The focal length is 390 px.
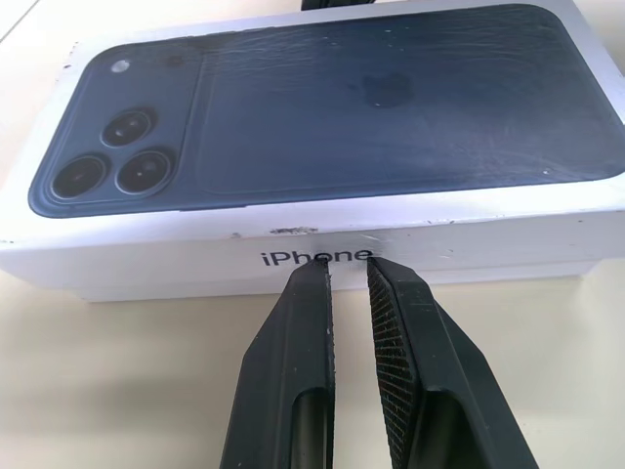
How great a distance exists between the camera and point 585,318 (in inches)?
4.64

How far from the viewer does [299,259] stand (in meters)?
0.10

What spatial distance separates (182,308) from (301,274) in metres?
0.06

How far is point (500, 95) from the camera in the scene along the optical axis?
0.345 ft

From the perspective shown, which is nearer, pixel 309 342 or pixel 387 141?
pixel 309 342

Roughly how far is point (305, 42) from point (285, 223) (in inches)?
2.74

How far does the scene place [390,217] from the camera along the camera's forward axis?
0.09 metres

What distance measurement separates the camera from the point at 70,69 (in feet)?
0.44

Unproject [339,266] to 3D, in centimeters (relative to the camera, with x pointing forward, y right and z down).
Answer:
(10.5, 0.7, 0.8)

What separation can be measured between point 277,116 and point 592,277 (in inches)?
4.42

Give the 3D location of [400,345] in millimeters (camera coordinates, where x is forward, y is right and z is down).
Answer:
(66, 15, 19)

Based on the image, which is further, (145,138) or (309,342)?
(145,138)

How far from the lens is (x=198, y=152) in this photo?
103 millimetres

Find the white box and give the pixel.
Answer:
[331,284]

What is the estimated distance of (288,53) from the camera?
122 mm

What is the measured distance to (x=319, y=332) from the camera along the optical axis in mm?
67

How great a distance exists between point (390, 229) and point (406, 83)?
0.05 m

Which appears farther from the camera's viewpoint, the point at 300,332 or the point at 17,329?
the point at 17,329
